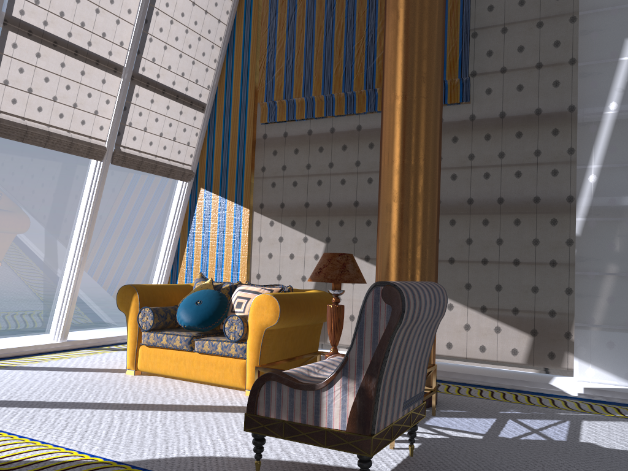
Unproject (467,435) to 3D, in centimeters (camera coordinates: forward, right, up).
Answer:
(347, 90, -124)

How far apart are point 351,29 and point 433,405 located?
4438mm

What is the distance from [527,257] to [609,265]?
0.75 meters

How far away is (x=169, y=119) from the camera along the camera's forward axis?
683 cm

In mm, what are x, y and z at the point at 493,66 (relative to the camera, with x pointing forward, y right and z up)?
(5760, 1775, 1850)

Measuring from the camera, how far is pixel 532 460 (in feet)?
9.96

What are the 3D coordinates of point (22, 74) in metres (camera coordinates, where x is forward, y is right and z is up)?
(5.12, -2.85, 1.57)

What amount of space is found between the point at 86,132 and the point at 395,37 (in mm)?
3512

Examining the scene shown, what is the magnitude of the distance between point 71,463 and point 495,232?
4375 mm

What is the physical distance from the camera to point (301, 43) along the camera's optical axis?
21.9 ft

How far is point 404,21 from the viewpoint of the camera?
431 centimetres

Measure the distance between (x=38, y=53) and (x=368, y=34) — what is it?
11.4ft

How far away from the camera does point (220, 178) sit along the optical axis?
7.26 meters

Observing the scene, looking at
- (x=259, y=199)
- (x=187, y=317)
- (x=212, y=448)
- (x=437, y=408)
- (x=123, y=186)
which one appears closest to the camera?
(x=212, y=448)

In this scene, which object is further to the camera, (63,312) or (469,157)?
(63,312)

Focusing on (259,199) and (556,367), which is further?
(259,199)

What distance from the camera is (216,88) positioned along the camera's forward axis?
289 inches

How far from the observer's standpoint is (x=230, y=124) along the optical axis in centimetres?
724

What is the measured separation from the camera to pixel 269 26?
6.92 meters

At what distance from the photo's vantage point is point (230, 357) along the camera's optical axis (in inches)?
175

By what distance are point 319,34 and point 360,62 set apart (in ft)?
2.29

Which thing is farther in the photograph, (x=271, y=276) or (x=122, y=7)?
(x=271, y=276)

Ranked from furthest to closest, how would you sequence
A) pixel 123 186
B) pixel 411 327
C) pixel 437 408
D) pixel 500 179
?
pixel 123 186 > pixel 500 179 > pixel 437 408 > pixel 411 327
